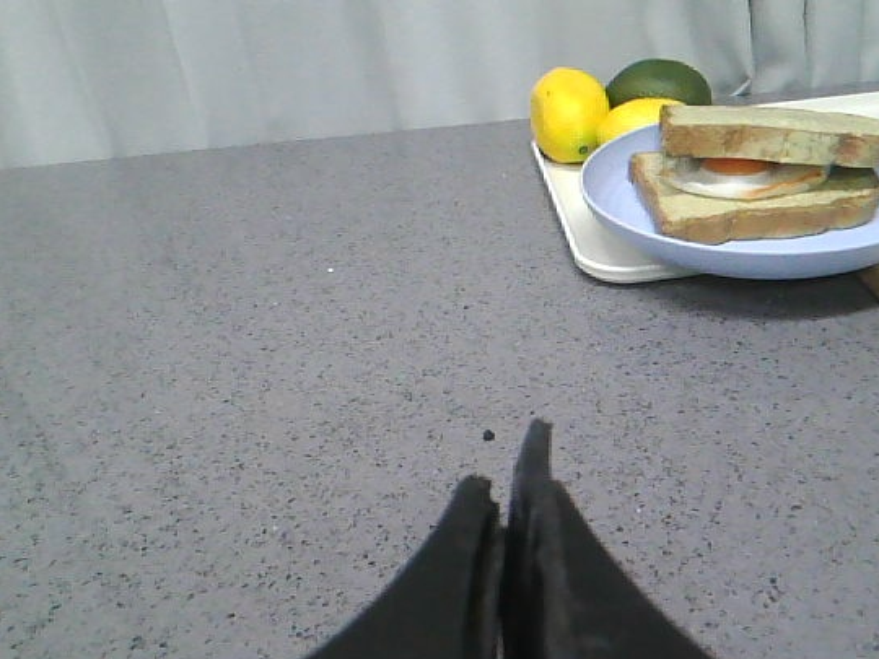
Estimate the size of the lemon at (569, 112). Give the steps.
Real span ≈ 7.3 cm
Edges: (569, 69), (569, 161)
Span in pixels = 161 − 69 = 92 px
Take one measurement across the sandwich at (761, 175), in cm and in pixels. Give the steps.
Real span ≈ 15.2 cm
Edges: (630, 172), (877, 178)
Span in pixels = √((877 − 630)² + (178 − 172)²) = 247 px
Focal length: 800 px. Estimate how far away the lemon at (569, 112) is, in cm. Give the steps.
Depth = focal length × real span ÷ span in pixels = 800 × 7.3 ÷ 92 = 63.5 cm
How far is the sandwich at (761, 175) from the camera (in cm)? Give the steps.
Depth = focal length × real span ÷ span in pixels = 800 × 15.2 ÷ 247 = 49.2 cm
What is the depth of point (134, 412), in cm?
41.4
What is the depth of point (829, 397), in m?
0.380
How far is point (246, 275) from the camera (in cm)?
53.4
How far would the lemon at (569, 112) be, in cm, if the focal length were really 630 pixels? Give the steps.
Depth = focal length × real span ÷ span in pixels = 630 × 7.3 ÷ 92 = 50.0 cm
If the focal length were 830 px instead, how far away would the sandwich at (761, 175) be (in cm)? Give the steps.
Depth = focal length × real span ÷ span in pixels = 830 × 15.2 ÷ 247 = 51.1 cm
